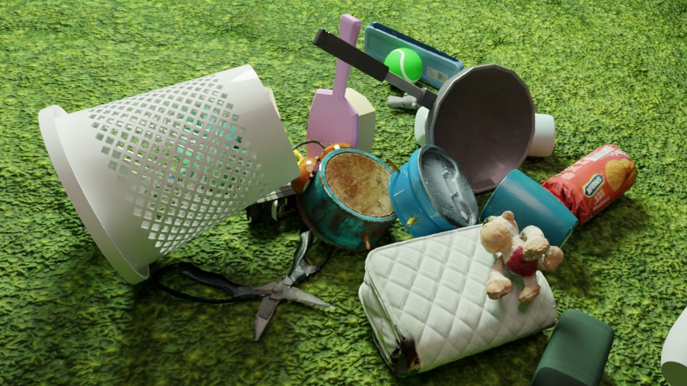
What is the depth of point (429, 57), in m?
1.159
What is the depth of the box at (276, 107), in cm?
91.0
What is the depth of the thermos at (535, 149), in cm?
101.6
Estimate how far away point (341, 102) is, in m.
0.851
